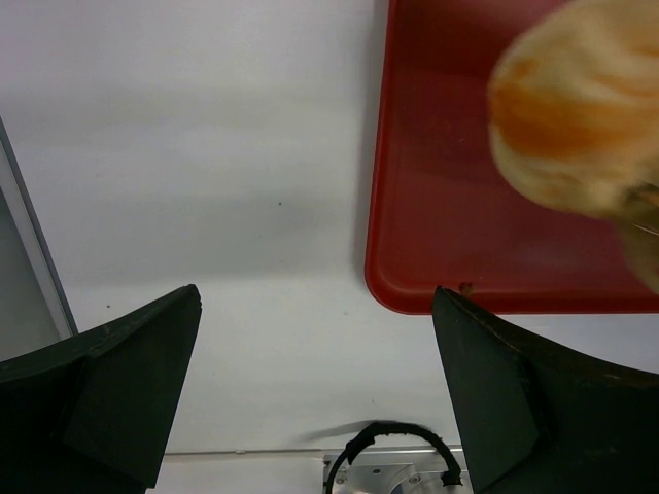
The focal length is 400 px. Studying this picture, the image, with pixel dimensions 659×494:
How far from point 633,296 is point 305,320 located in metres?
0.217

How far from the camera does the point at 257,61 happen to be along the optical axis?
0.187m

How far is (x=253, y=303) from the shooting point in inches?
10.00

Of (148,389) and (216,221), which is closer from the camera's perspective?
(148,389)

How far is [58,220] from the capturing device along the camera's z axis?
0.726 ft

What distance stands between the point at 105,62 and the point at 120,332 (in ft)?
0.482

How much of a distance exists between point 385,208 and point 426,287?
6.2 cm

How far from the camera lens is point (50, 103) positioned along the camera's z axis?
192mm

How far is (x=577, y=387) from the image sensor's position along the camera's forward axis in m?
0.064

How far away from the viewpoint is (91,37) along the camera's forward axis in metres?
0.179

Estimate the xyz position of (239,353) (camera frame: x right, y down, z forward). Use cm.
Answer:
(-6.4, 7.2, 27.4)

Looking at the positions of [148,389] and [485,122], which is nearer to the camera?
[148,389]

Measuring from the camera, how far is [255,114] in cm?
19.9

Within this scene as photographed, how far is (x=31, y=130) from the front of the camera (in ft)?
0.648

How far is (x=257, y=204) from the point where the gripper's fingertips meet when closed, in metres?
0.091

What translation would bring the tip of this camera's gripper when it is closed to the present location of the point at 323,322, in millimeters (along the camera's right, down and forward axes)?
(0, 31, 115)

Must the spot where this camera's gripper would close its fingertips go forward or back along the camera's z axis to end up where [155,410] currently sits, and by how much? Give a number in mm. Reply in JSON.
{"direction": "back", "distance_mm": 36}

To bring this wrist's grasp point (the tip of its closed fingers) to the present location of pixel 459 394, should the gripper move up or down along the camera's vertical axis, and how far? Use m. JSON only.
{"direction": "down", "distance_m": 0.026}

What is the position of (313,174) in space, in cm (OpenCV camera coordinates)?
(-1.1, -3.9, 21.5)

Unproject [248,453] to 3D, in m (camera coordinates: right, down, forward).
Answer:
(-0.069, 0.168, 0.326)

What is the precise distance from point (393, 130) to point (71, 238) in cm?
18.8

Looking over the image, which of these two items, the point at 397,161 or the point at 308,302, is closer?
the point at 397,161

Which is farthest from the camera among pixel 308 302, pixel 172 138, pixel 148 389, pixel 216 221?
pixel 308 302

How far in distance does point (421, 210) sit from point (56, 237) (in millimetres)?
207

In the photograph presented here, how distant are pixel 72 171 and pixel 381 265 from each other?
0.176 m

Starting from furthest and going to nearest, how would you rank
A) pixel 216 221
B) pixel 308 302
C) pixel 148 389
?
pixel 308 302 → pixel 216 221 → pixel 148 389

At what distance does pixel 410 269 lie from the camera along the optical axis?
0.806 feet
